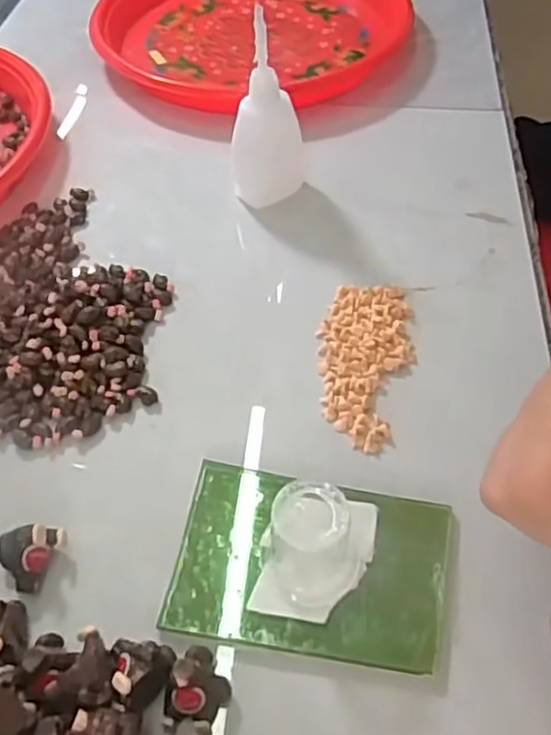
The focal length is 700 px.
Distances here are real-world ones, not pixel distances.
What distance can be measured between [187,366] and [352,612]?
13.7 centimetres

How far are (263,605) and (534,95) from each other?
6.356 feet

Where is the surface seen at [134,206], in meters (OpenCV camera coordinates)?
(-0.086, -0.099, 0.418)

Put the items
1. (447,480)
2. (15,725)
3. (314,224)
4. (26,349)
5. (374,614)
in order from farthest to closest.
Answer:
(314,224), (26,349), (447,480), (374,614), (15,725)

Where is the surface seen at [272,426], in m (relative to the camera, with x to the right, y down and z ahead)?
(-0.001, 0.026, 0.322)

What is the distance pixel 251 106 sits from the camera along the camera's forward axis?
0.366 metres

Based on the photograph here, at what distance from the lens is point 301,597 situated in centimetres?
27.0

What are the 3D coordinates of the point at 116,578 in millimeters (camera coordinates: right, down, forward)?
(-62, 82, 288)

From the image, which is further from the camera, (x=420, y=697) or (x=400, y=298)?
(x=400, y=298)

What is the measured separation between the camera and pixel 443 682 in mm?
259

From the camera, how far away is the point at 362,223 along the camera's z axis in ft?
1.314

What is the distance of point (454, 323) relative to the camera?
35.8cm

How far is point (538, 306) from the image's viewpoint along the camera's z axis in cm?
36.4

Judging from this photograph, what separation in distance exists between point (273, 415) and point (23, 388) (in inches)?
4.63

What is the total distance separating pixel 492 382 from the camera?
13.28 inches

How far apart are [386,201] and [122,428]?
0.676ft

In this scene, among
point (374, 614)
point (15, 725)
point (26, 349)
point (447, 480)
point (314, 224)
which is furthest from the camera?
point (314, 224)

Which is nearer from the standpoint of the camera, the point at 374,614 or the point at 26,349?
the point at 374,614

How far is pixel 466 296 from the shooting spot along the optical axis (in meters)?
0.367

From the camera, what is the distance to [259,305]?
14.43 inches

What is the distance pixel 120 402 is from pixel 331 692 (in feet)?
0.494

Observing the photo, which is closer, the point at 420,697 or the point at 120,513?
the point at 420,697

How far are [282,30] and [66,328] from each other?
13.10 inches
